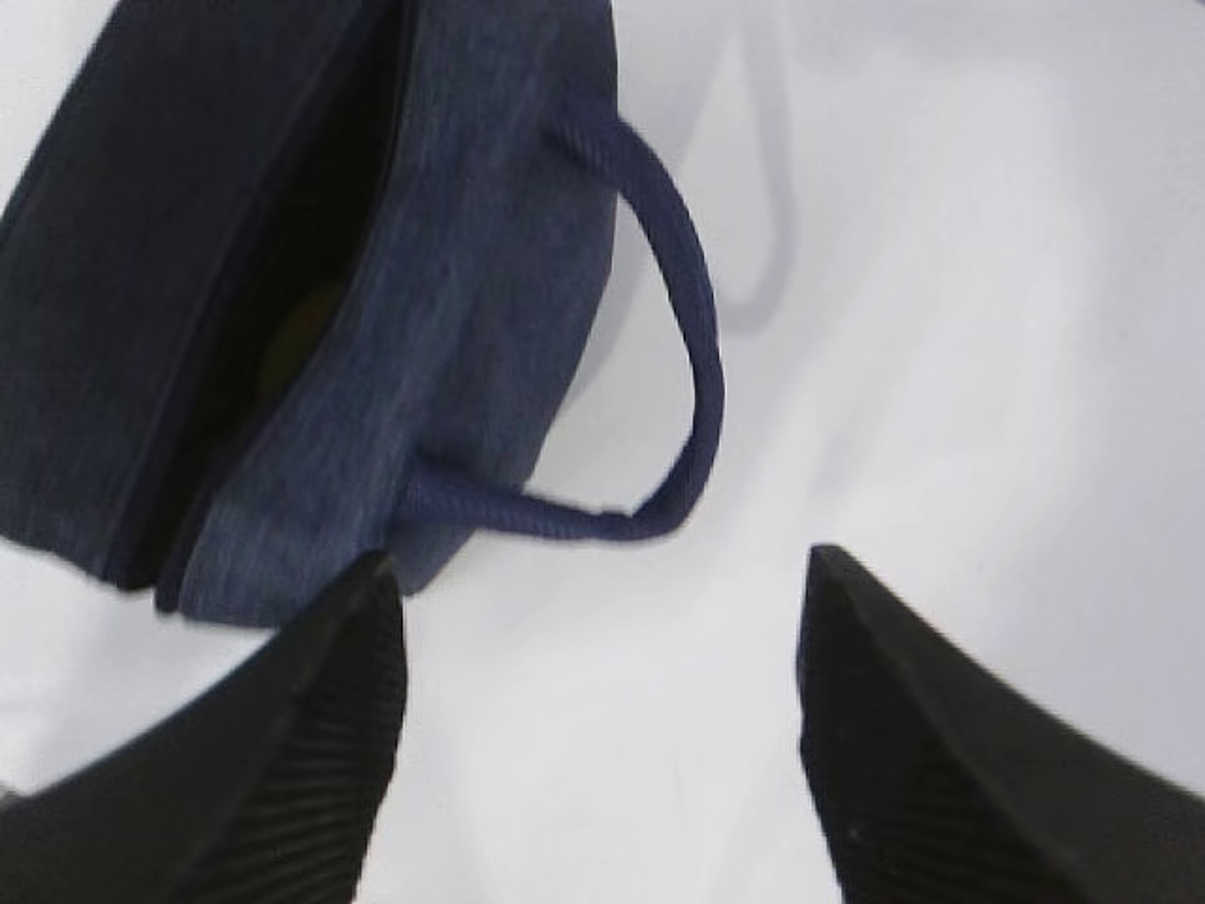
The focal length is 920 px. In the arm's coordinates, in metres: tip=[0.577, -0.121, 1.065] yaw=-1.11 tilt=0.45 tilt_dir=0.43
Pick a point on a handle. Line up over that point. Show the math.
Handle: pixel (588, 127)
Spot straight below the gripper: (583, 520)
Gap right in the image ≈ 0.001 m
Gap up in the image ≈ 0.104 m
Image right, in the arm's axes = (cos(yaw), sin(yaw)) = (cos(-1.11), sin(-1.11)) = (0.445, -0.896)
Image up, in the arm's axes = (-sin(yaw), cos(yaw)) = (0.896, 0.445)
Move = gap right · image right + gap up · image up = 0.001 · (0.445, -0.896) + 0.104 · (0.896, 0.445) = (0.094, 0.045) m
Goal = tip + move = (0.577, -0.121) + (0.094, 0.045) = (0.671, -0.076) m
Length of the move = √(0.094² + 0.045²) = 0.104 m
Already lined up (within 0.02 m)? 0.104 ≥ 0.02, so no
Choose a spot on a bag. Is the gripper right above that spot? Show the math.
Bag: pixel (307, 230)
Spot straight below the gripper: (583, 520)
Gap right in the image ≈ -0.076 m
Gap up in the image ≈ 0.083 m
Image right, in the arm's axes = (cos(yaw), sin(yaw)) = (cos(-1.11), sin(-1.11)) = (0.445, -0.896)
Image up, in the arm's axes = (-sin(yaw), cos(yaw)) = (0.896, 0.445)
Move = gap right · image right + gap up · image up = -0.076 · (0.445, -0.896) + 0.083 · (0.896, 0.445) = (0.041, 0.105) m
Goal = tip + move = (0.577, -0.121) + (0.041, 0.105) = (0.618, -0.016) m
Length of the move = √(0.041² + 0.105²) = 0.113 m
Lined up (within 0.02 m)? 0.113 ≥ 0.02, so no
